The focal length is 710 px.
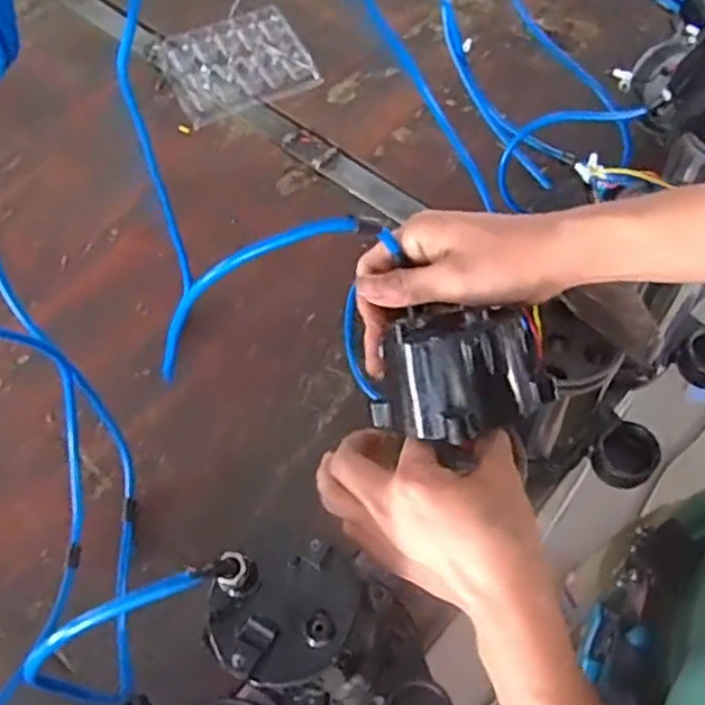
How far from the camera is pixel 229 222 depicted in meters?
0.825

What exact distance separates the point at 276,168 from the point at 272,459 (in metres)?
0.365

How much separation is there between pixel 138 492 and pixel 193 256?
27.6 cm

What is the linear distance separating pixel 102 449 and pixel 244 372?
15.7cm

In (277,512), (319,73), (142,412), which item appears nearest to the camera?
(277,512)

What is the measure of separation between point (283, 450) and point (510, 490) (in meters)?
0.331

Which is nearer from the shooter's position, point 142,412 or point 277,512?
point 277,512

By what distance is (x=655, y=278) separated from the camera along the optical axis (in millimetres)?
428

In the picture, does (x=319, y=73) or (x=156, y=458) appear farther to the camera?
(x=319, y=73)

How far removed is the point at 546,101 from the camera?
888 mm

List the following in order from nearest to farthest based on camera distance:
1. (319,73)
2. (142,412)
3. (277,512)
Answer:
(277,512), (142,412), (319,73)

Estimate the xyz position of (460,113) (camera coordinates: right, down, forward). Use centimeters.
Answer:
(13.4, -28.5, 88.0)

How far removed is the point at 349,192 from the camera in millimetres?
840

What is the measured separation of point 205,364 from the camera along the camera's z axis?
2.429ft

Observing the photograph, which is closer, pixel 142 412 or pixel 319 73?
pixel 142 412

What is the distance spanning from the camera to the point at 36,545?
667mm

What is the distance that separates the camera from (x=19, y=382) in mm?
761

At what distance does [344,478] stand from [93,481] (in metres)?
0.359

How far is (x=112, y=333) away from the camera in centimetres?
76.9

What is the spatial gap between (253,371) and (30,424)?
9.14 inches

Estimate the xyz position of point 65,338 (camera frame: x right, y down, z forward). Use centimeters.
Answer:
(-30.3, -1.1, 77.2)

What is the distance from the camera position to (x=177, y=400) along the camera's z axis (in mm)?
724

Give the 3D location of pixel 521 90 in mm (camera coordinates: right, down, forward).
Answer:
(209, -317, 888)
